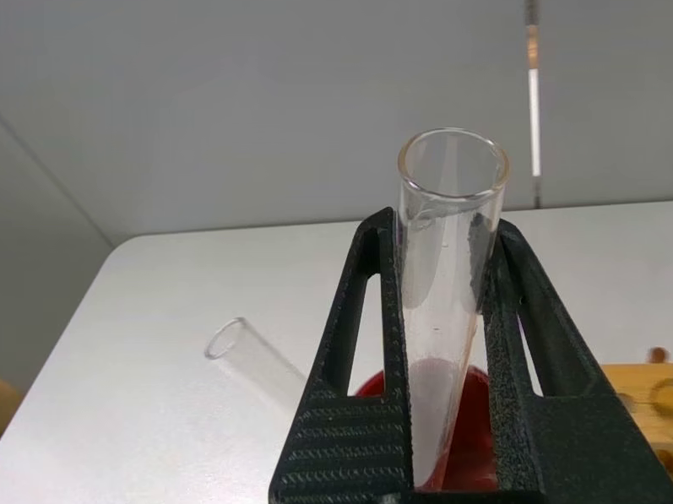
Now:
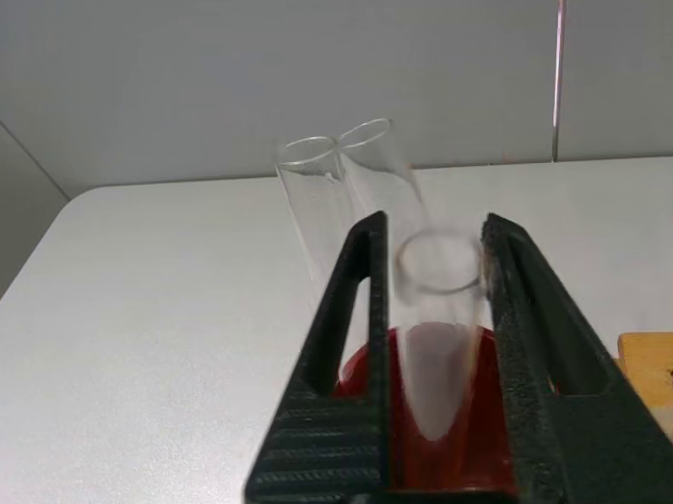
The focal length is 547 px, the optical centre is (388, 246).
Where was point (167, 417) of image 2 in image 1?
[208, 438]
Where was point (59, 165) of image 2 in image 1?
[106, 217]
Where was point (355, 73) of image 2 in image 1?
[362, 139]
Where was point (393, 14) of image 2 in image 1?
[393, 94]
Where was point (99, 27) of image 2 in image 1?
[146, 107]
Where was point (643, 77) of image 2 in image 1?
[607, 139]
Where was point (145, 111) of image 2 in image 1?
[182, 173]
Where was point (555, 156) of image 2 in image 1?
[537, 204]
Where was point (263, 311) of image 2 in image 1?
[288, 346]
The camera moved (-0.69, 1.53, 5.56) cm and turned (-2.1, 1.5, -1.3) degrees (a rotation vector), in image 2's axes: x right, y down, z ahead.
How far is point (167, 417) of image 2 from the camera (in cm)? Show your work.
Same point in image 1: (208, 438)
Lens distortion: small
With the camera's turn undone = (208, 438) rotated by (2.1, -1.5, 1.3) degrees = (190, 413)
Shift in x = 190 - 167 = 23 px
Pixels from centre = 190 - 388 = -198 px
Depth = (focal length * move right - pixels from centre * move ahead) / shift = (547 * (-0.69) - (-198) * 5.56) / 23 = (-377.43 - (-1100.88)) / 23 = 723.45 / 23 = 31.5 cm
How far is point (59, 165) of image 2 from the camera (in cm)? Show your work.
Same point in image 1: (106, 217)
Lens distortion: small
With the camera's turn undone = (106, 217) rotated by (2.1, -1.5, 1.3) degrees = (88, 190)
Shift in x = 88 - 59 = 29 px
Pixels from centre = 88 - 388 = -300 px
Depth = (focal length * move right - pixels from centre * move ahead) / shift = (547 * (-0.69) - (-300) * 5.56) / 29 = (-377.43 - (-1668)) / 29 = 1290.57 / 29 = 44.5 cm
